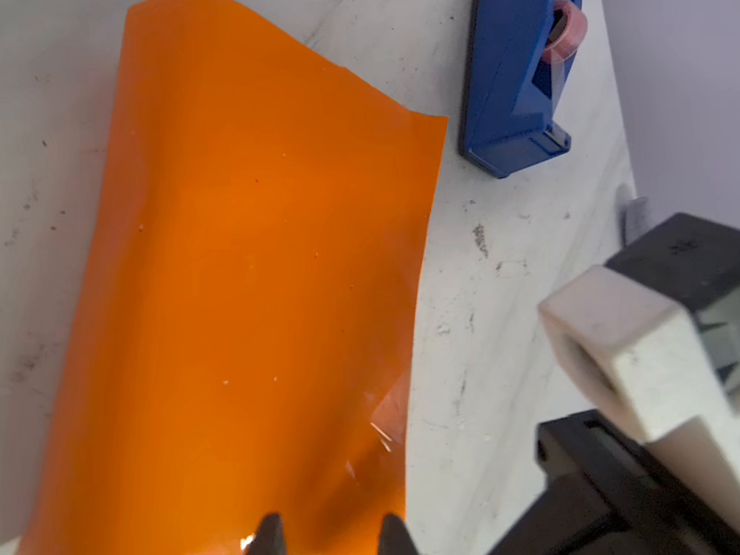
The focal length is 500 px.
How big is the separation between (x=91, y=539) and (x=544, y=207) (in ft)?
1.476

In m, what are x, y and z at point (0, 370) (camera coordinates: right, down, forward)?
(-0.147, 0.034, 0.189)

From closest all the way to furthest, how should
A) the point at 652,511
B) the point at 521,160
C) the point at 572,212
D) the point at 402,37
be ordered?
the point at 652,511 → the point at 402,37 → the point at 521,160 → the point at 572,212

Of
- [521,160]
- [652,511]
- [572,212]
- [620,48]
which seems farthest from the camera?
[620,48]

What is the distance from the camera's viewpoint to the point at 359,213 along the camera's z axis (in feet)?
0.693

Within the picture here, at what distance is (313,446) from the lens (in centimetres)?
19.1

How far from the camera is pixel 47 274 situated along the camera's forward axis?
201mm

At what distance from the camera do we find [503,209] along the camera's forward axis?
0.444 metres

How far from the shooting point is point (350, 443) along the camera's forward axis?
0.203 metres

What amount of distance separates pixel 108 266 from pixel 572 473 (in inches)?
6.71

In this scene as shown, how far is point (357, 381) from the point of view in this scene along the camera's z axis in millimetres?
208

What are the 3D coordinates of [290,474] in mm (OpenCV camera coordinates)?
(-30, 67, 183)

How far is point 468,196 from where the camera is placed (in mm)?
409

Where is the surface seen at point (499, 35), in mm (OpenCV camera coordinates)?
(100, -179, 396)

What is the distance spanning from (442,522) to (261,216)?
0.280 metres

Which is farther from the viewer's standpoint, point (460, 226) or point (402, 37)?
point (460, 226)

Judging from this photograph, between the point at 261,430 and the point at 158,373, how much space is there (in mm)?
42

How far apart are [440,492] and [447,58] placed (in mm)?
309

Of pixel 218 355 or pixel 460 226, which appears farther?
pixel 460 226

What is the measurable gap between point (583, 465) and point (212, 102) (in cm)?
17.4

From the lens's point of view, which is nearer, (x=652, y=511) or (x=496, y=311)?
(x=652, y=511)

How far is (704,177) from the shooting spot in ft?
2.098

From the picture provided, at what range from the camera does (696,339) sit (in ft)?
0.377
